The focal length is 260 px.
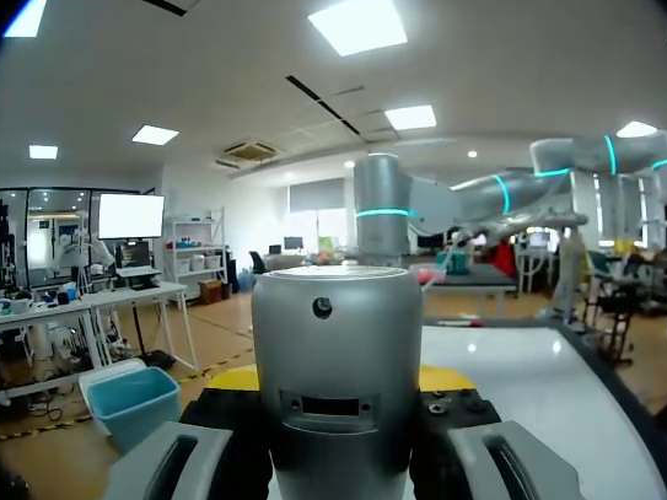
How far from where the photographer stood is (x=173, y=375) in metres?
1.667

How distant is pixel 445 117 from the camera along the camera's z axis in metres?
2.928

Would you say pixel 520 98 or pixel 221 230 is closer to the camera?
pixel 520 98

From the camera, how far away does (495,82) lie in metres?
1.904

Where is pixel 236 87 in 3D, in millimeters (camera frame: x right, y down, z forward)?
(-1018, -1672, 2175)

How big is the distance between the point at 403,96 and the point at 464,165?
101.51 inches

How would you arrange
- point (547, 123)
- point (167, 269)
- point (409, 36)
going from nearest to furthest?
point (409, 36) → point (547, 123) → point (167, 269)

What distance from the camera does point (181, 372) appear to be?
172.8cm

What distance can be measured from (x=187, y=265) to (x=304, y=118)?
3.103 m

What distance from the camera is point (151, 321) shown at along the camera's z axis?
2.972m

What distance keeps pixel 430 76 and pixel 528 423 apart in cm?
278.2

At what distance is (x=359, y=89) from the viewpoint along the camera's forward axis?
239.5 cm

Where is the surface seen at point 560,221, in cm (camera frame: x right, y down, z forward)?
(171.2, -22.6, 140.4)

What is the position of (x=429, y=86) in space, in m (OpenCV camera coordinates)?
(0.996, -1.752, 2.240)

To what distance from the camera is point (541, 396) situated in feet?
0.946

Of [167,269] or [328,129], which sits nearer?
[328,129]

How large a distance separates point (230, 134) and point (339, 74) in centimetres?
197.6

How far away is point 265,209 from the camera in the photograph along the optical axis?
5911 mm

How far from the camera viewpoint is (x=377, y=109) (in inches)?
113.95

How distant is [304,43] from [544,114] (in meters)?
3.021

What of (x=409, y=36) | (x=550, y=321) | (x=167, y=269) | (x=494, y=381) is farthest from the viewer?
(x=167, y=269)

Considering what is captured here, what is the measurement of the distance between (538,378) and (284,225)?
5842mm
